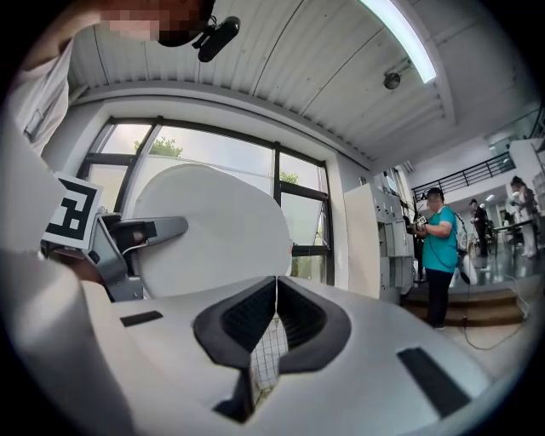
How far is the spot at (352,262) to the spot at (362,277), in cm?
Just about 19.5 cm.

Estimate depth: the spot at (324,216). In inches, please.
The spot at (324,216) sits about 67.8 in away.

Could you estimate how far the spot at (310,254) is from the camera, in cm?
About 146.8 cm from the camera.

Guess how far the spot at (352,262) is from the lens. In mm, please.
About 1289 mm.

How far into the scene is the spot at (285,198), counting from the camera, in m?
1.554 m, roughly.

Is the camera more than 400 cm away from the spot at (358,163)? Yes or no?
No

